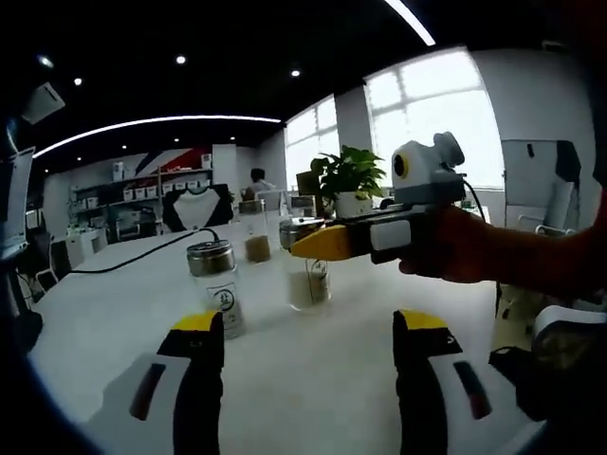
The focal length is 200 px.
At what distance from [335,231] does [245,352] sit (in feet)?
0.42

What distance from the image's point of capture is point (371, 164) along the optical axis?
2.889 feet

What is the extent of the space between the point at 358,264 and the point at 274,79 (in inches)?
136.92

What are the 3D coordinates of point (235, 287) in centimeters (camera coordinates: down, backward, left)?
(5.4, -16.3, 6.7)

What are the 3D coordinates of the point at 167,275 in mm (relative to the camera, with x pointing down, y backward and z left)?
(95, -310, 281)

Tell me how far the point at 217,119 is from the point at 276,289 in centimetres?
495.2

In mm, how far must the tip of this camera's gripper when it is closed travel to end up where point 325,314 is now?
86

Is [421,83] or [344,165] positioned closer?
[344,165]

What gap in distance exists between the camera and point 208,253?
14.7cm

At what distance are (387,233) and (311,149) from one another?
12.364 feet

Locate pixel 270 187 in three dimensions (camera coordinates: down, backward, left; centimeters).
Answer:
(-56.2, -275.7, 56.3)

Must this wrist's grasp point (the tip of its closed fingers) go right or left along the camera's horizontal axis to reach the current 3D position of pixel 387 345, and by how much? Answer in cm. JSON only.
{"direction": "right", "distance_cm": 6.7}

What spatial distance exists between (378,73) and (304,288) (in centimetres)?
312.8

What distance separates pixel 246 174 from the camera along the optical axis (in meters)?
5.16

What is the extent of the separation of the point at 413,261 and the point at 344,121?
315.9 centimetres

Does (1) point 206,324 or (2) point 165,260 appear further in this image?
(2) point 165,260

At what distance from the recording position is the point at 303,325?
17.9 cm

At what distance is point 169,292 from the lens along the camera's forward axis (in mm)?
241

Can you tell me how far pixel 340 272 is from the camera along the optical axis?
31.0cm

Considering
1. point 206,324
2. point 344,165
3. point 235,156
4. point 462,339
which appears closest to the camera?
point 206,324

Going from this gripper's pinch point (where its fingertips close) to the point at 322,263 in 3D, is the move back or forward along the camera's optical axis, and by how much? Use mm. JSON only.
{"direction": "forward", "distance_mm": 54}

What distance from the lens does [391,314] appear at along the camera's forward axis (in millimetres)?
180

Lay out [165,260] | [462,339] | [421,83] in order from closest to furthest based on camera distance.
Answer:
[462,339] → [165,260] → [421,83]

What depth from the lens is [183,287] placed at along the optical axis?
0.26 m

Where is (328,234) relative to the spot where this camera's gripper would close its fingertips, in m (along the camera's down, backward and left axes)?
(-0.045, -0.026, -0.016)

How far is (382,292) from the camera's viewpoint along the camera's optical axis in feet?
0.75

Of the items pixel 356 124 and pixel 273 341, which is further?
pixel 356 124
